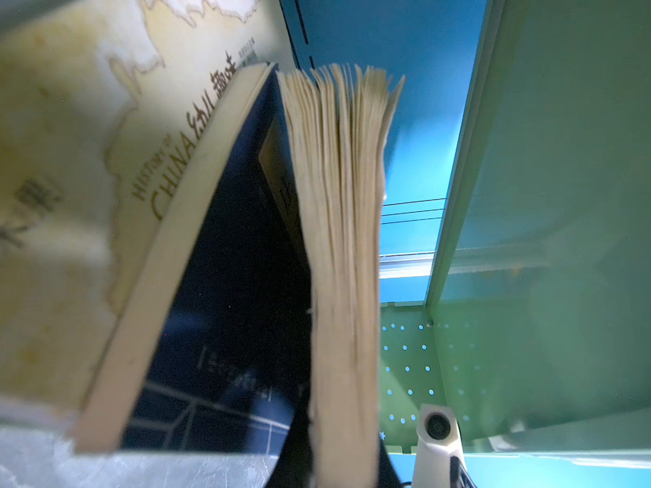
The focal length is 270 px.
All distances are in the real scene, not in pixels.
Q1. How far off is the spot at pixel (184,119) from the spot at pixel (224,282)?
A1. About 5.0 cm

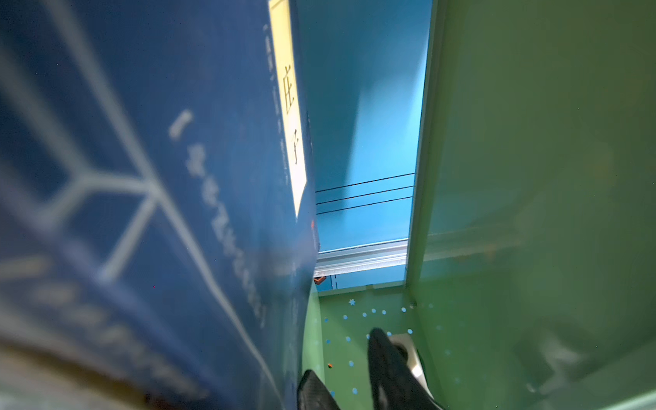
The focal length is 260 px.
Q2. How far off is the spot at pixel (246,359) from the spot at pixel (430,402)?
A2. About 5.2 cm

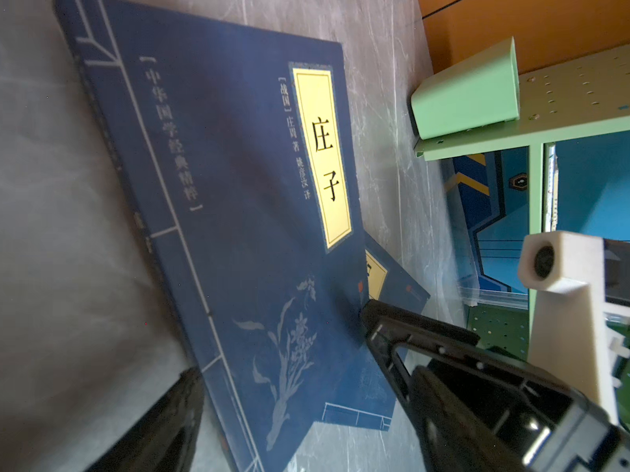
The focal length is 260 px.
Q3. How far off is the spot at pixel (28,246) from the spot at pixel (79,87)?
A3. About 5.0 cm

